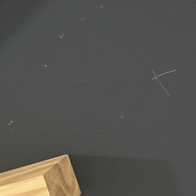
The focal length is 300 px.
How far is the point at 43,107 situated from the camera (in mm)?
295

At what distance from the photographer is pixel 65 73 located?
288mm

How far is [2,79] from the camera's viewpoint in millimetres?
301

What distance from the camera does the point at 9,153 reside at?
306 mm

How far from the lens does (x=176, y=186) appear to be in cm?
27.4
